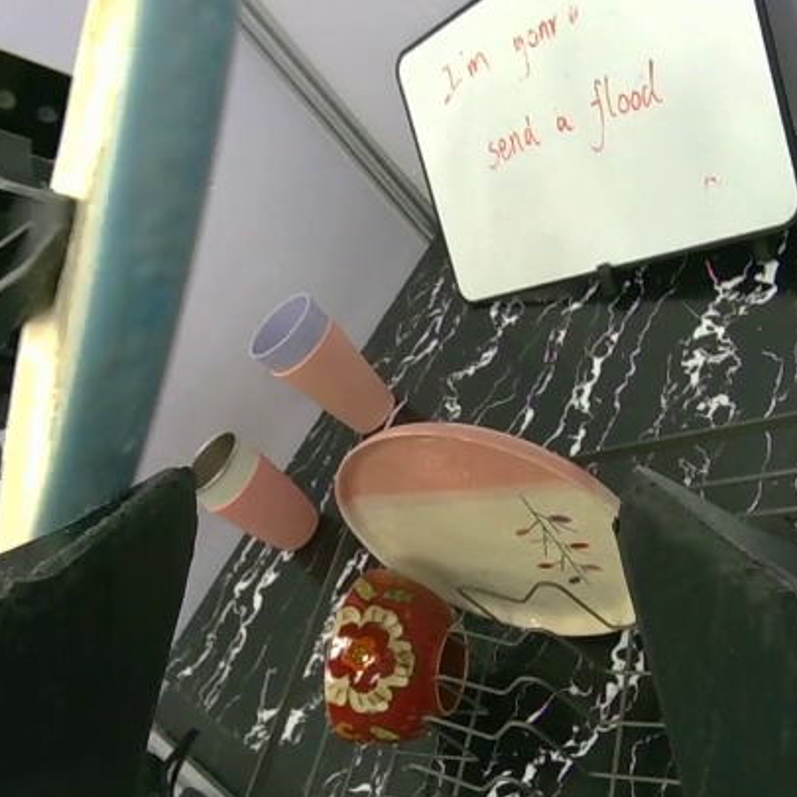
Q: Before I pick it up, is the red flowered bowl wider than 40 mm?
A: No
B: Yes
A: B
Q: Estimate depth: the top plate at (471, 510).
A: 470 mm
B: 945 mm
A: A
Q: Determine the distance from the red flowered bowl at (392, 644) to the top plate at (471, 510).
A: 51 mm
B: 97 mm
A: B
